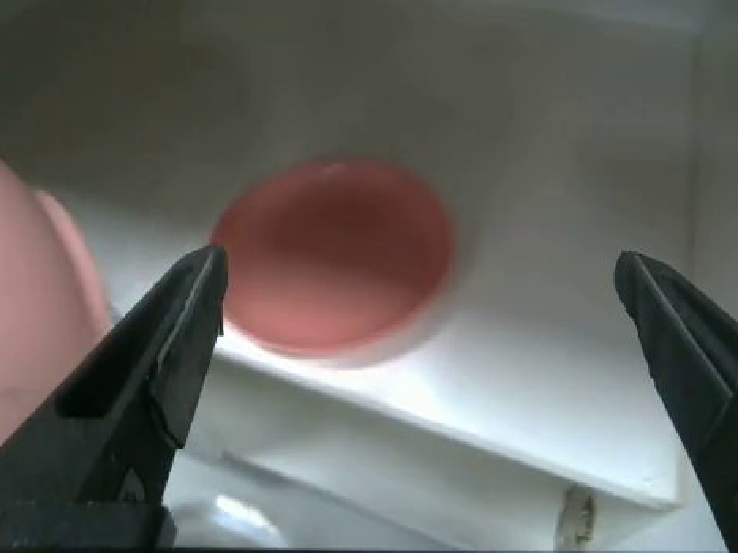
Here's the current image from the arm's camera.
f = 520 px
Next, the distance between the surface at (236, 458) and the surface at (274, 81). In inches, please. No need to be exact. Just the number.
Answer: 16
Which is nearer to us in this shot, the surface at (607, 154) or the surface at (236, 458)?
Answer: surface at (607, 154)
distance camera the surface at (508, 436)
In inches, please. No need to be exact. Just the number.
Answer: 12
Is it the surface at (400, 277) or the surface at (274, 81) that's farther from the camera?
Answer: surface at (274, 81)
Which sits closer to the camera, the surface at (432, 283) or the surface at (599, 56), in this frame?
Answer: surface at (432, 283)
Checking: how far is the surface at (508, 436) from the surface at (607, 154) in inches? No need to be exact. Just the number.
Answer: 11
